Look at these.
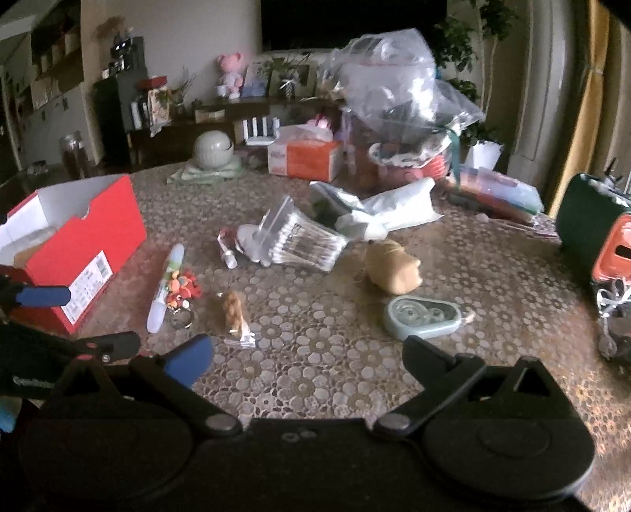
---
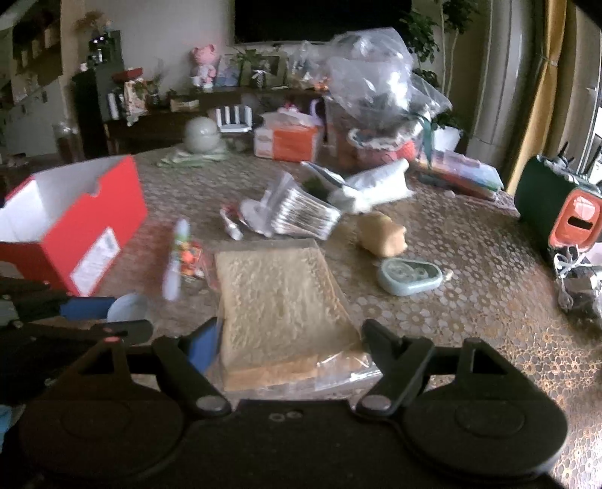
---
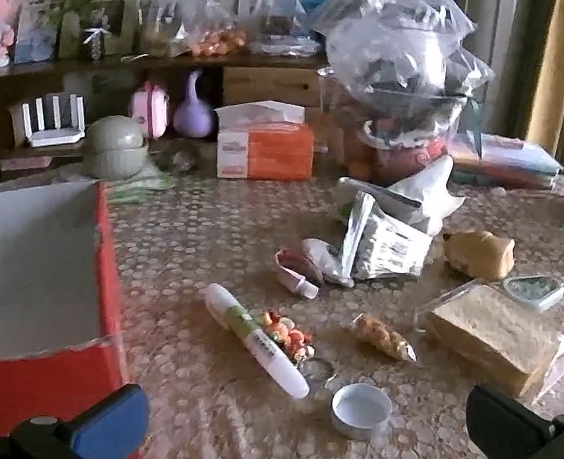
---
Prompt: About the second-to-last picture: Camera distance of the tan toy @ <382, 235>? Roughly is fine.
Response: roughly 0.31 m

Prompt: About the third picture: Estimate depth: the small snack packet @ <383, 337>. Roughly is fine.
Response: roughly 0.37 m

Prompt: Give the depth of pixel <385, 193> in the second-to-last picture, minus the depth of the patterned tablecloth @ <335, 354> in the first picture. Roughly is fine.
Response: 0.20 m

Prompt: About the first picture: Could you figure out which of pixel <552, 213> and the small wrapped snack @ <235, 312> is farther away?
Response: pixel <552, 213>

